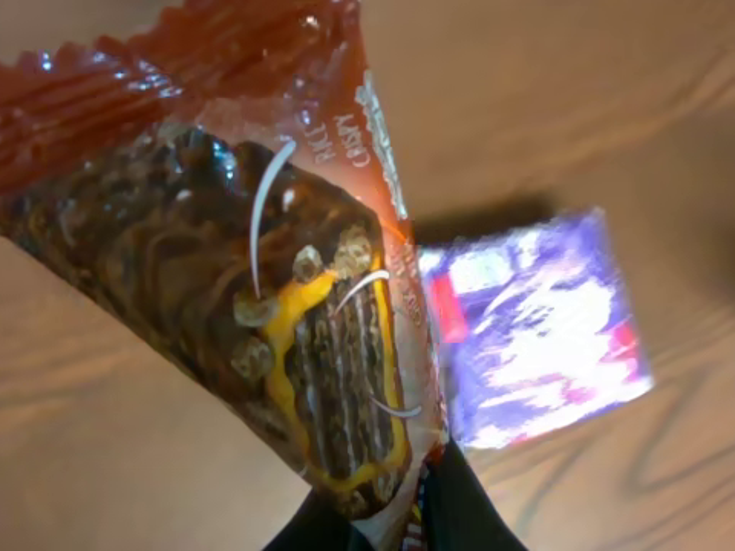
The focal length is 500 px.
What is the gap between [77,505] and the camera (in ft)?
0.98

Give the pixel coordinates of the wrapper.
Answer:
(254, 262)

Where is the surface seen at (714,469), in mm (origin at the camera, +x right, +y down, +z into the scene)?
(257, 144, 352)

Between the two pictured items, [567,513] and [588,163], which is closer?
[567,513]

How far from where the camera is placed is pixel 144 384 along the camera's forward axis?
12.22 inches

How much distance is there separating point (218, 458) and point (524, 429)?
0.19 m

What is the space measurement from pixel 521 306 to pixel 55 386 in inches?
11.02

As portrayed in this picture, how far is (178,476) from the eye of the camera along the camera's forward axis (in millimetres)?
306

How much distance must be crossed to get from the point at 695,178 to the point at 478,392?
0.27 m

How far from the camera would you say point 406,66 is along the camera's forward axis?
36.0 cm

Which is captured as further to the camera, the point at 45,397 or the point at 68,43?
the point at 68,43

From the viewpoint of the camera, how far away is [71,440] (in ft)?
0.99

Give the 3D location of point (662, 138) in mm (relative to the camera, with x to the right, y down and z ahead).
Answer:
(235, -109, 382)

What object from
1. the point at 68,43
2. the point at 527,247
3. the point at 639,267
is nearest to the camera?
the point at 527,247

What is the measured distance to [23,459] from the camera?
0.30 meters

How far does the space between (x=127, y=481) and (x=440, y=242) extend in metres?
0.25

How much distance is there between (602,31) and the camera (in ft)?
1.27

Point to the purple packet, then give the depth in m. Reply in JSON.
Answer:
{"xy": [538, 331], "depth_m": 0.284}

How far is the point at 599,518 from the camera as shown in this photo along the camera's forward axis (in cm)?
33.6
